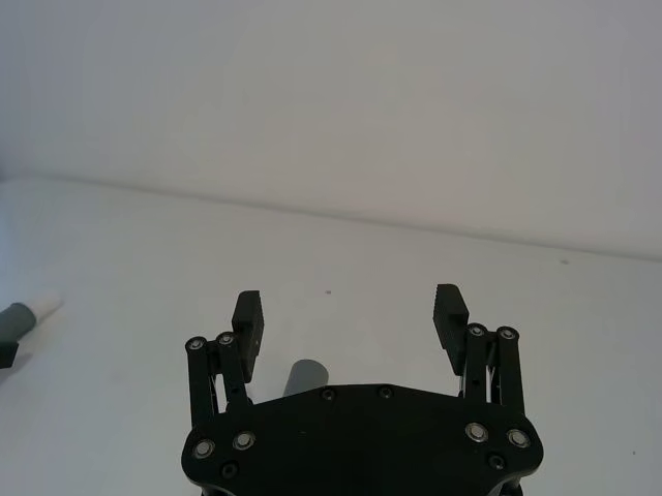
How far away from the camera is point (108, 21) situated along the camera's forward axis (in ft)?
1.785

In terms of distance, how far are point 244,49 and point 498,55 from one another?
30.3cm

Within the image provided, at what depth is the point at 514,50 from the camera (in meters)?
0.440

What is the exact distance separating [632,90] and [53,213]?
2.427 ft

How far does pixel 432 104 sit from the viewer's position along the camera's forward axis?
49.0 cm

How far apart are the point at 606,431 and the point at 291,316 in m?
0.275

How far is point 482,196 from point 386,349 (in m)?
0.275

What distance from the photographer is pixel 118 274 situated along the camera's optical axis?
45.0 cm

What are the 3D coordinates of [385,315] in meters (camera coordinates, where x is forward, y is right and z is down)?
(0.405, 0.052, 0.068)

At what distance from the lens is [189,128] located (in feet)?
1.914

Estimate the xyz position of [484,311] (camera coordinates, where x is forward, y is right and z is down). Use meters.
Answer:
(0.418, 0.156, 0.066)

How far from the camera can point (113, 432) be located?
0.281 metres

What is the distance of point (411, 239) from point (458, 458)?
448 mm

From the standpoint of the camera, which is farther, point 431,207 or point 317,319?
point 431,207

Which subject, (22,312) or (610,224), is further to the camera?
(610,224)

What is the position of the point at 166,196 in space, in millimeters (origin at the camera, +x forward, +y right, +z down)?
(614, -253, -77)

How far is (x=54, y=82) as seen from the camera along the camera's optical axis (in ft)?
1.974

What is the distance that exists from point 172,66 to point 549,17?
0.462m

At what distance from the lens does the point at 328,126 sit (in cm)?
52.9

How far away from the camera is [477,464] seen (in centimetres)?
9.4
